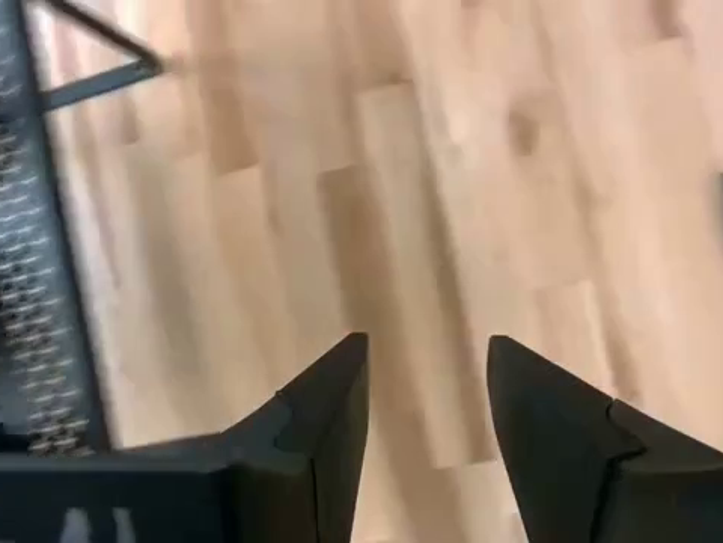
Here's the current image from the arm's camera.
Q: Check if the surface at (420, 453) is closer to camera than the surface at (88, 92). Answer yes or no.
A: Yes.
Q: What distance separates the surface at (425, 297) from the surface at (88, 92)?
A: About 32.1 cm.
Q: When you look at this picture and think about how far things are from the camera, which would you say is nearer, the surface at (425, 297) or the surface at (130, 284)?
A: The surface at (425, 297).
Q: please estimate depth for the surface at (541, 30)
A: About 33.0 cm.
